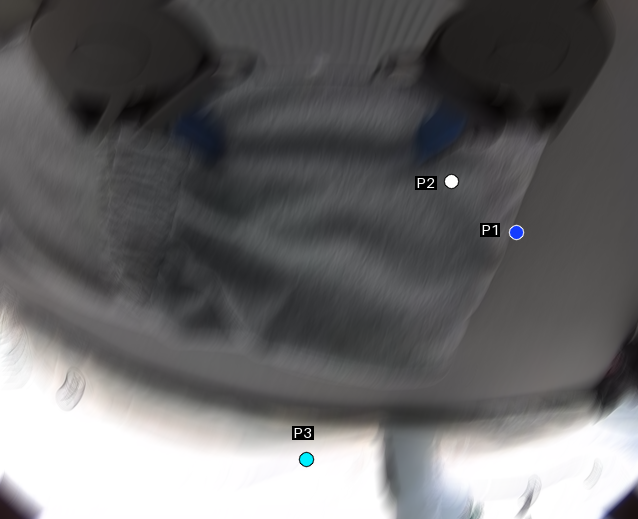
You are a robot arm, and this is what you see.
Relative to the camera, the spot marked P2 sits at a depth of 15.2 centimetres.
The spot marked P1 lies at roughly 18.1 centimetres from the camera.
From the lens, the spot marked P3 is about 23.4 centimetres away.
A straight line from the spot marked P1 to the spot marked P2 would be 8.1 centimetres long.
